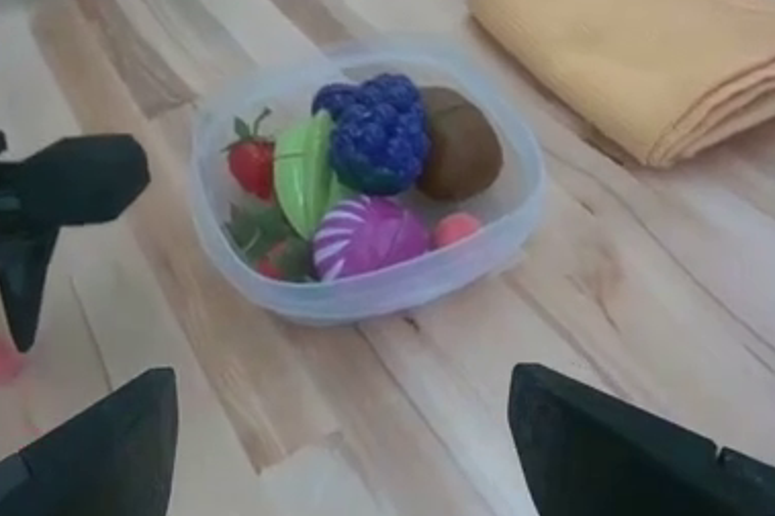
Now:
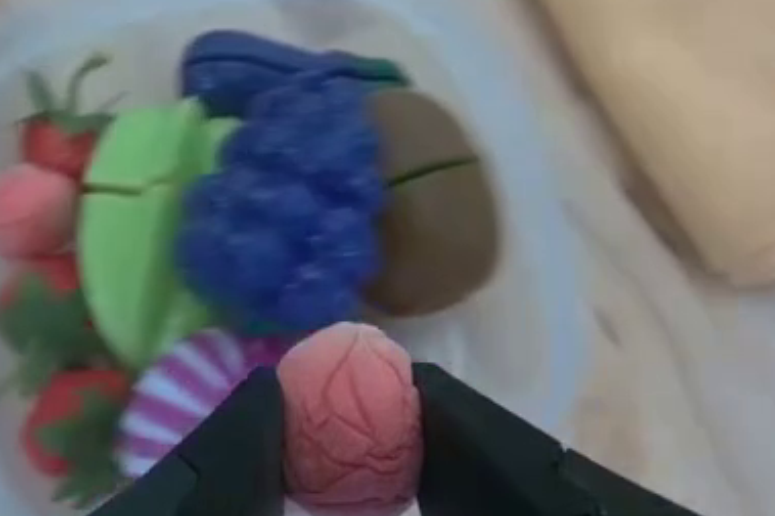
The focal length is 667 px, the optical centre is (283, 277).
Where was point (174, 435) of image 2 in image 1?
[342, 231]
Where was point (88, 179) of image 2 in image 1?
[274, 156]
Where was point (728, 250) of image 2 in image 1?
[645, 146]
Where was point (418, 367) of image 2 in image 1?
on the gripper
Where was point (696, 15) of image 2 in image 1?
[600, 39]
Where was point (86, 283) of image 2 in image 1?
[280, 202]
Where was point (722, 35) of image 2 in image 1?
[617, 46]
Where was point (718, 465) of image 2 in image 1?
[670, 263]
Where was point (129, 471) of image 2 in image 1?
[320, 259]
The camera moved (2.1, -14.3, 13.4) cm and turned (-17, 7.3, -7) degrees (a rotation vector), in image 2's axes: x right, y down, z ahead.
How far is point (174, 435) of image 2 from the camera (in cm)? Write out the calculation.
Same point in image 1: (342, 231)
Lens distortion: small
With the camera's turn undone = (342, 231) rotated by (17, -7.3, 7) degrees = (276, 25)
Shift in y = 25 - 435 = -410 px
Pixels from centre = 25 - 277 = -252 px
Depth = (focal length * move down - pixels from centre * move ahead) / shift = (667 * (-14.3) - (-252) * 13.4) / (-410) = (-9538.1 - (-3376.8)) / (-410) = -6161.3 / (-410) = 15.0 cm
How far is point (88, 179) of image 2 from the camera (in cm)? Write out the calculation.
Same point in image 1: (274, 156)
Lens distortion: small
With the camera's turn undone = (274, 156) rotated by (17, -7.3, 7) degrees = (212, -75)
Shift in y = -75 - 179 = -254 px
Pixels from centre = -75 - 277 = -352 px
Depth = (focal length * move down - pixels from centre * move ahead) / shift = (667 * (-14.3) - (-352) * 13.4) / (-254) = (-9538.1 - (-4716.8)) / (-254) = -4821.3 / (-254) = 19.0 cm
